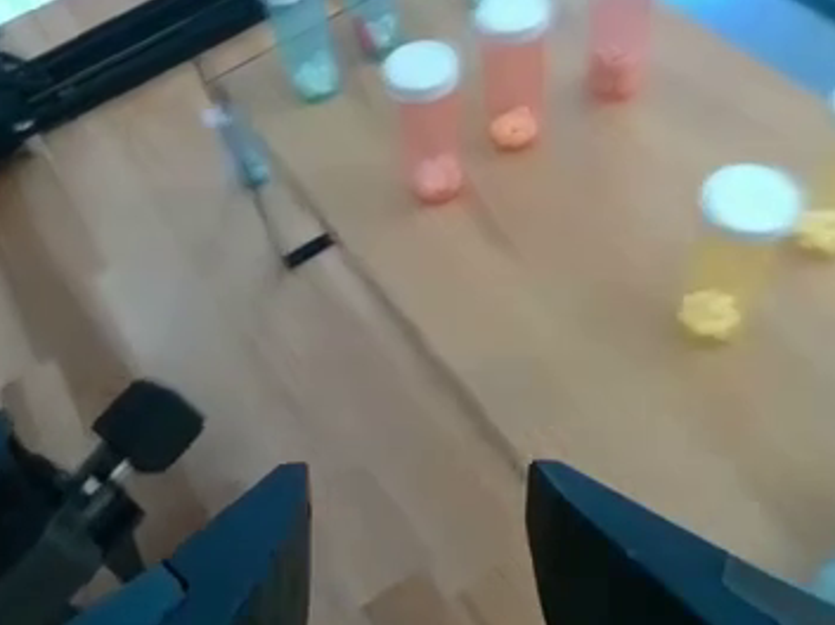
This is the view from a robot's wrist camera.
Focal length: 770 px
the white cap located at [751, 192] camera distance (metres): 0.22
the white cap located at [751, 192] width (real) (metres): 0.03
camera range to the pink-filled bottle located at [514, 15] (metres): 0.28
